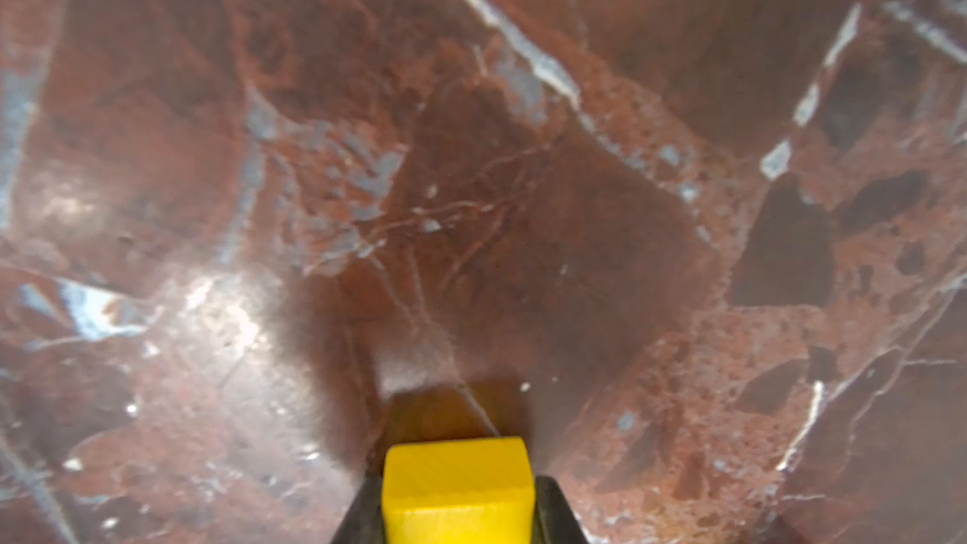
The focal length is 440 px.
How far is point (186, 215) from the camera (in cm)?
6.8
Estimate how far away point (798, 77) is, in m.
0.074
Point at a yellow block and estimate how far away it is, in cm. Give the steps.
Position in the image: (457, 489)
Endpoints: (387, 541), (529, 541)
Size in the image = 529 - 387 = 142 px
Physical size ~ 2.7 cm
Distance from the camera = focal length * physical size / size in the image = 440 * 2.7 / 142 = 8.4 cm
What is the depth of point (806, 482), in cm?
11.9
